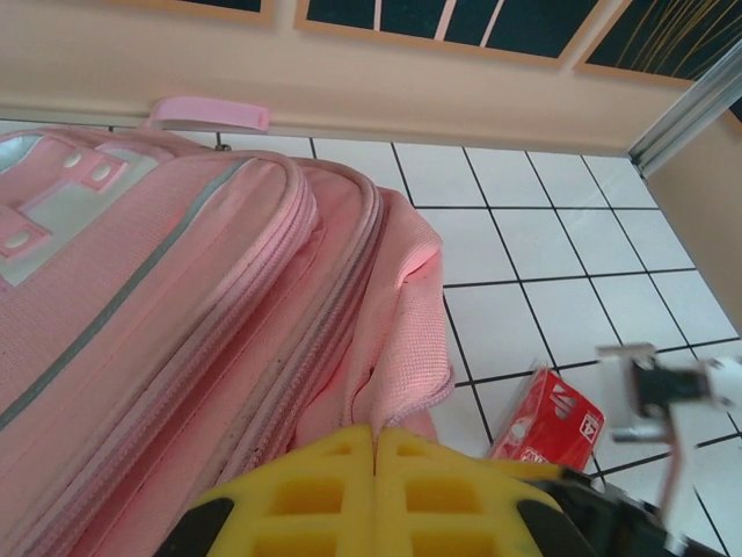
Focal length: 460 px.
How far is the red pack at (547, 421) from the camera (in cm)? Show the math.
Physical span ≈ 8.9 cm
Opposite edges: (508, 407), (597, 441)
Apparent span = √((597 - 508)² + (441 - 407)²) = 95 px
Distance = focal length × physical span / apparent span = 460 × 8.9 / 95 = 43.1 cm
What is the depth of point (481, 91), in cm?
56.1
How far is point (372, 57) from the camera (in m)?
0.486
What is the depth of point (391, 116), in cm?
56.0
